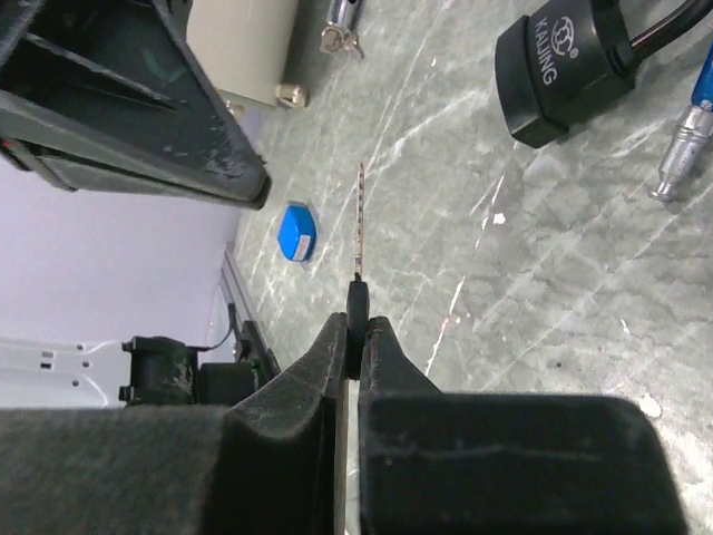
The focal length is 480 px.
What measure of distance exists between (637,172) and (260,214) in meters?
0.514

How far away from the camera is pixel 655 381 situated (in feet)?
0.544

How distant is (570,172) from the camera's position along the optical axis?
0.207 metres

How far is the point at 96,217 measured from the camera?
68.5 cm

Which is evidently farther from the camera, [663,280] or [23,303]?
[23,303]

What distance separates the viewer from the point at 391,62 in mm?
362

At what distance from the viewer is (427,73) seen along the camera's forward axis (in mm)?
316

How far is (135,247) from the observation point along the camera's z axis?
28.55 inches

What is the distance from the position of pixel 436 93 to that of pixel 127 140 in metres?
0.207

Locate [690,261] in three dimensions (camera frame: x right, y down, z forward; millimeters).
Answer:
(115, -2, 159)

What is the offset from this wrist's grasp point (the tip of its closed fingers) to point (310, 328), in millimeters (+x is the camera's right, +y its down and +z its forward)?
(-45, 38, 302)

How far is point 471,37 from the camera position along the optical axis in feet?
0.910

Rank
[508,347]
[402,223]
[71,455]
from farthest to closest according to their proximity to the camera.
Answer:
[402,223] → [508,347] → [71,455]

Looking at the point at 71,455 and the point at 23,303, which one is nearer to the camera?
the point at 71,455

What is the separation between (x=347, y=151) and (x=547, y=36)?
0.242 metres

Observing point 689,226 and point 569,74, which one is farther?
point 569,74

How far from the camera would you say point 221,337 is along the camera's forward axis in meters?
0.737

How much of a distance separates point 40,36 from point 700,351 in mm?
232

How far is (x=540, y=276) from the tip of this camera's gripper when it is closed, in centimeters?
10.7

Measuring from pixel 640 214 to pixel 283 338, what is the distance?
39.8cm

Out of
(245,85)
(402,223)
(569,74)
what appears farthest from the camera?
(245,85)

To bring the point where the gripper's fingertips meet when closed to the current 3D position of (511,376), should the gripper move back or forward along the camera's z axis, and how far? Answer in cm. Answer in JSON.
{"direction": "forward", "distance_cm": 7.7}

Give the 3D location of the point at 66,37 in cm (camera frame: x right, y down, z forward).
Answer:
(-9.3, -7.4, 15.8)

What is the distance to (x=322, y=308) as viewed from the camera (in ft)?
1.414

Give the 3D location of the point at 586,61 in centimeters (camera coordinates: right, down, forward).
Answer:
(8.6, -7.7, 17.5)

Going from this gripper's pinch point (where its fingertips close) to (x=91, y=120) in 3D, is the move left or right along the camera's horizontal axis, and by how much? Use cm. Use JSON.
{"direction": "left", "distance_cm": 8.6}
